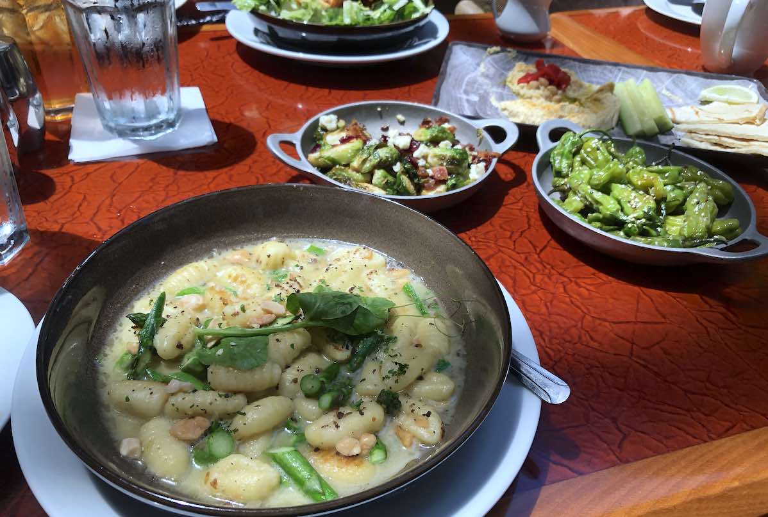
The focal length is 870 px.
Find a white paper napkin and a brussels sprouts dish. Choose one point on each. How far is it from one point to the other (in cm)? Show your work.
White paper napkin: at (115, 147), depth ≈ 69.5 cm
Brussels sprouts dish: at (398, 158), depth ≈ 66.6 cm
Offset across the image ≈ 22.5 cm
Depth offset = 69.5 - 66.6 = 2.9 cm
Distance = √(offset across the image² + depth offset²) = √(22.5² + 2.9²) = 22.7 cm
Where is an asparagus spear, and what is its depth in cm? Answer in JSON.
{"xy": [147, 338], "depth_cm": 49.0}
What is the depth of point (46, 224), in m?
0.623
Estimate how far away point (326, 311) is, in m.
0.490
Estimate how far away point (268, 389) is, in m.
0.476
